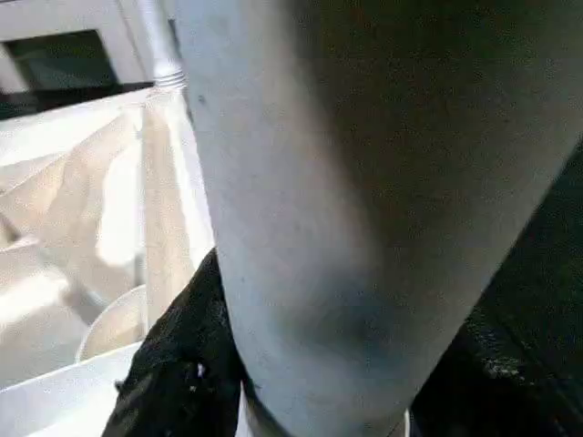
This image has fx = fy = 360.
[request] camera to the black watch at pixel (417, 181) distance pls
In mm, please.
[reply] Black watch not found.
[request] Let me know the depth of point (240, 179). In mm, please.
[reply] 47 millimeters.
